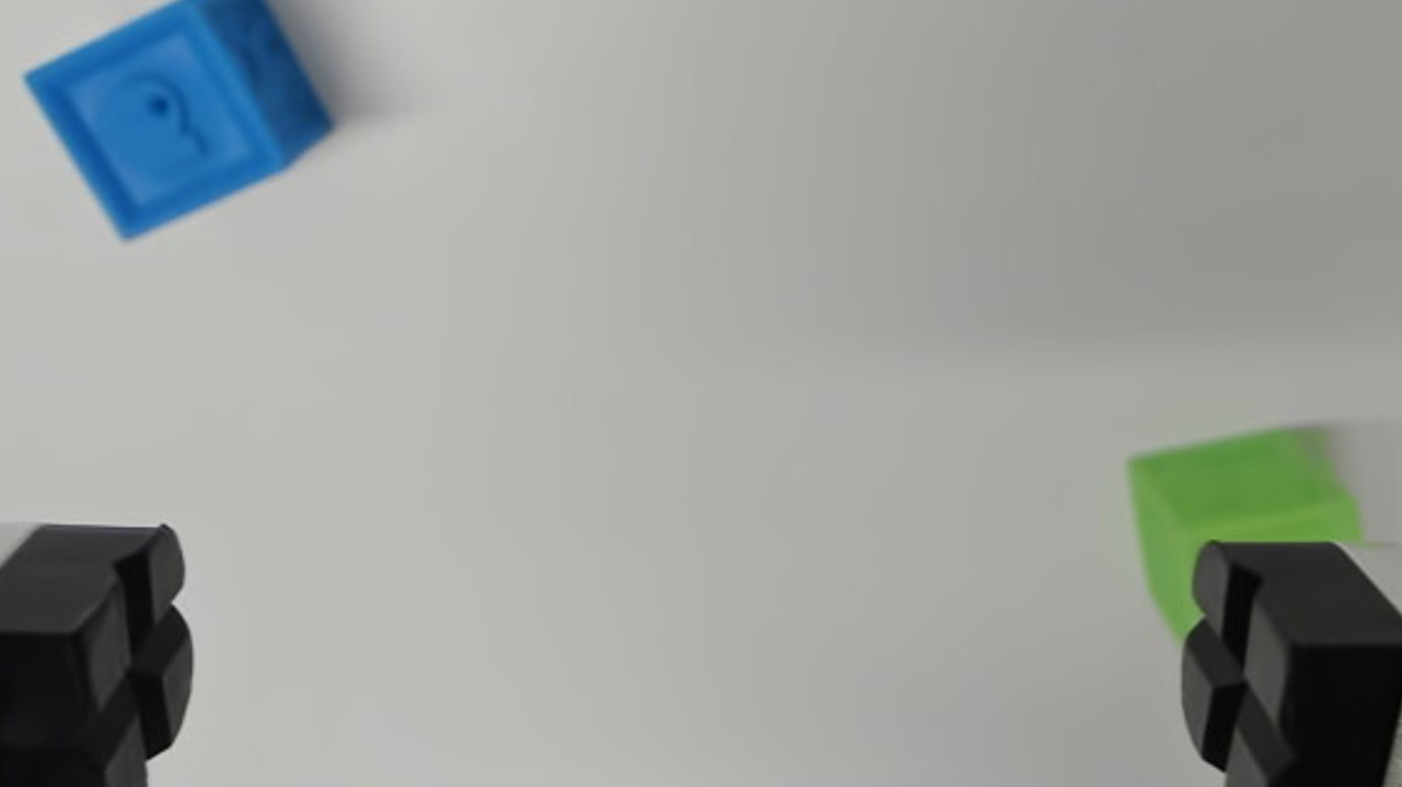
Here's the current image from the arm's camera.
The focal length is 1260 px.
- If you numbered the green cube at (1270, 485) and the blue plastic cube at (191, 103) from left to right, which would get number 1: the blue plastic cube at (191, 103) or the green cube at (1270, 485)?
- the blue plastic cube
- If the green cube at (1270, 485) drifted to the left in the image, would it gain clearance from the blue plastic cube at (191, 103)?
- no
